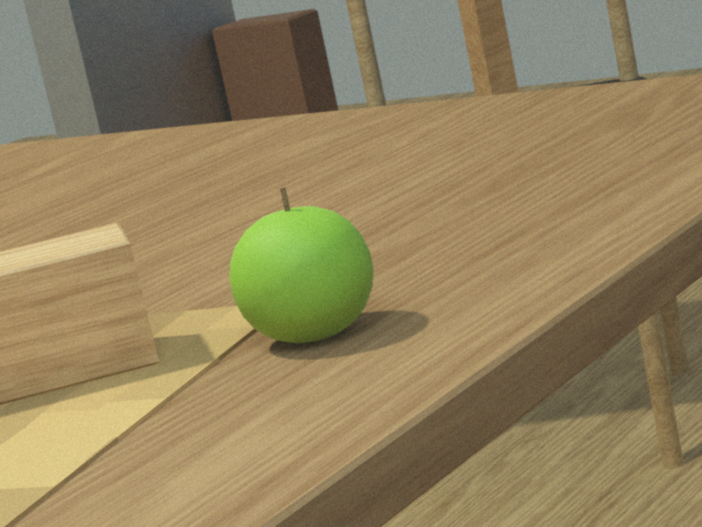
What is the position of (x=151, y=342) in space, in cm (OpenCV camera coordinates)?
(-8.6, 3.4, 78.7)

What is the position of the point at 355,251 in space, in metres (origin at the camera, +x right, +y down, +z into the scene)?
(0.002, -0.005, 0.763)

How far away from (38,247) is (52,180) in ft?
1.825

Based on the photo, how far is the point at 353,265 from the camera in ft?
2.493

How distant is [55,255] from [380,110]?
0.598 metres

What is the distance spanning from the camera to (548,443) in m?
2.617

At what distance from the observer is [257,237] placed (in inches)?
30.00

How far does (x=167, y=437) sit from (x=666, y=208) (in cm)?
30.2

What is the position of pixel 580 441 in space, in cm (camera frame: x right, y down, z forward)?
(32.5, 25.3, 259.9)

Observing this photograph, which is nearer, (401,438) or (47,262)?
(401,438)

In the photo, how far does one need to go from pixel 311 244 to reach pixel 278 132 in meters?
0.607

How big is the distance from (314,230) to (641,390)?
6.755ft

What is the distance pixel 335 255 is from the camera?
2.477ft

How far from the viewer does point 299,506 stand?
598mm

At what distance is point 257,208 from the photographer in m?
1.087

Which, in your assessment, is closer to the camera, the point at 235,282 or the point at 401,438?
the point at 401,438

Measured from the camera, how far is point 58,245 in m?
0.799

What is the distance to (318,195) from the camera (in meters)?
1.088

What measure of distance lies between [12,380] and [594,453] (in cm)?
184.3

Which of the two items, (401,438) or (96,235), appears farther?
(96,235)

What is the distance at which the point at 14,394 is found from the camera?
779 millimetres
